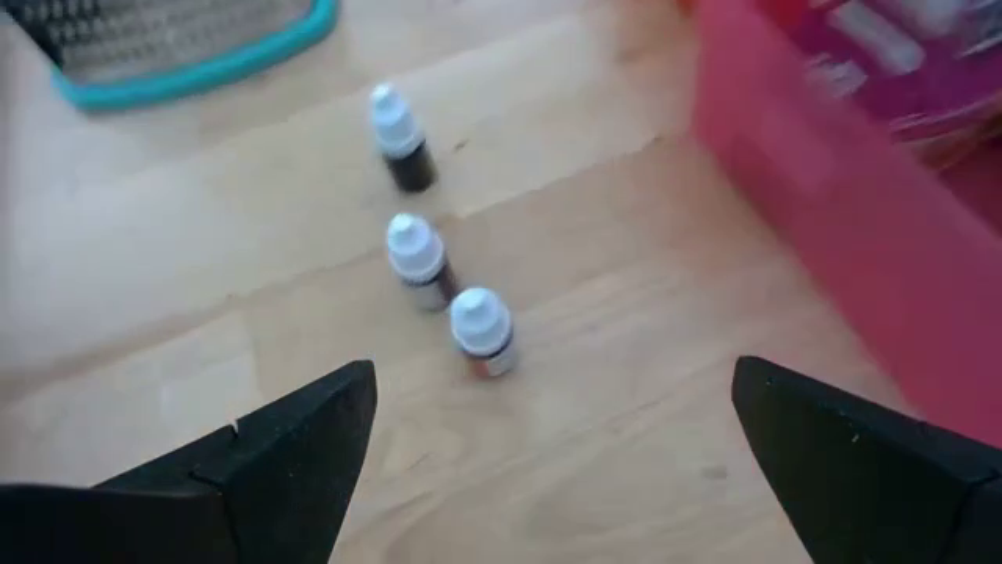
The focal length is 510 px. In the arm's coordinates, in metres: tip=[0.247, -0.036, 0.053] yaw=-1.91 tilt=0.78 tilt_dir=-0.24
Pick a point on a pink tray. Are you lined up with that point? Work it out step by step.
Pink tray: at (830, 221)
Spot straight below the gripper: (555, 426)
Gap right in the image ~ 0.090 m
Gap up in the image ~ 0.058 m
Image right, in the arm's axes = (cos(yaw), sin(yaw)) = (cos(-1.91), sin(-1.91)) = (-0.333, -0.943)
Image up, in the arm's axes = (-sin(yaw), cos(yaw)) = (0.943, -0.333)
Move = gap right * image right + gap up * image up = 0.090 * (-0.333, -0.943) + 0.058 * (0.943, -0.333) = (0.025, -0.104) m
Target = tip + move = (0.247, -0.036) + (0.025, -0.104) = (0.272, -0.140) m
Length of the move = sqrt(0.025**2 + (-0.104)**2) = 0.107 m
Lined up (within 0.02 m)? 0.107 >= 0.02, so no
